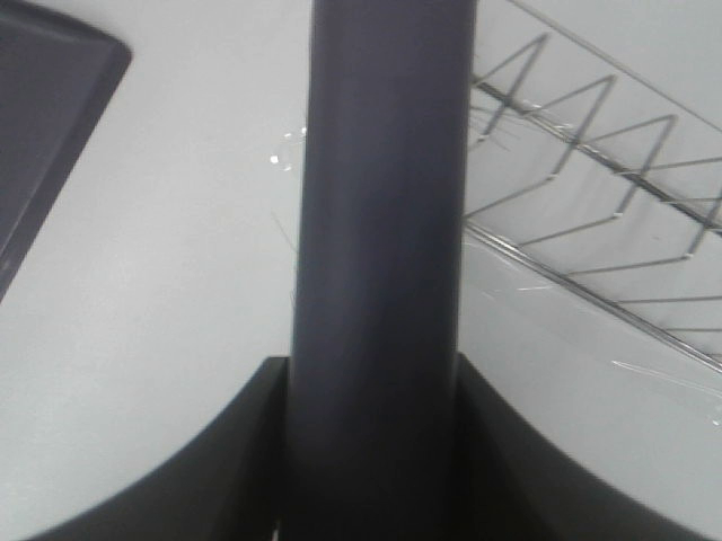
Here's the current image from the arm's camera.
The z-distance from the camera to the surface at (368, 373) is 8.5 cm.
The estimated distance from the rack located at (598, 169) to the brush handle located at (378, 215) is 30.2 cm.
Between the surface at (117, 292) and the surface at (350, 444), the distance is 25.2 cm.
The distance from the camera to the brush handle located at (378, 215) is 8.6 cm.
